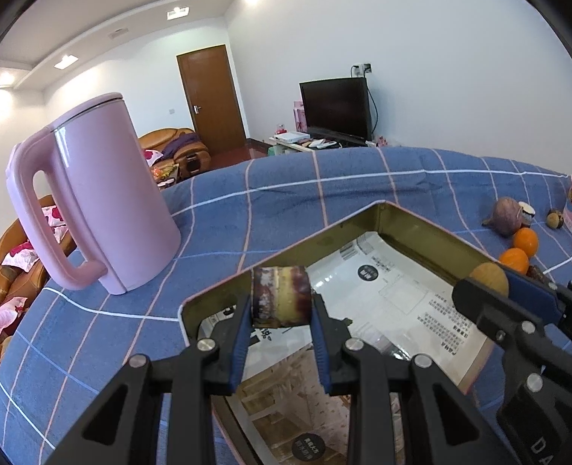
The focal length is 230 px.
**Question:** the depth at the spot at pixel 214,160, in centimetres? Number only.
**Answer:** 358.1

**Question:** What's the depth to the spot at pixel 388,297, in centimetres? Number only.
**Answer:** 17.0

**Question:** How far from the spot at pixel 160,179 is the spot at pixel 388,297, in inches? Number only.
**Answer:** 76.2

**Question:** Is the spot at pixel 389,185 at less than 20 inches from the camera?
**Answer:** Yep.

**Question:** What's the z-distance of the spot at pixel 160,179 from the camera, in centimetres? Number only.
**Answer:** 167.1

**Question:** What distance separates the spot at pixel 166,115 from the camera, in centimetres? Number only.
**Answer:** 318.1

